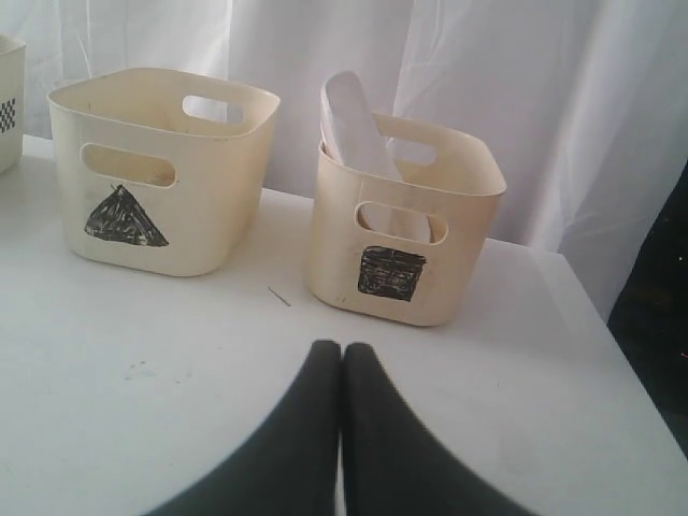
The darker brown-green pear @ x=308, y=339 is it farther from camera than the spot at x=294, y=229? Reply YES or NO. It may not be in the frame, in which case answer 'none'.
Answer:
none
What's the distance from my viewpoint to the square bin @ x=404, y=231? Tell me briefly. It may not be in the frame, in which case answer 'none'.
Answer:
The depth is 48.2 centimetres.
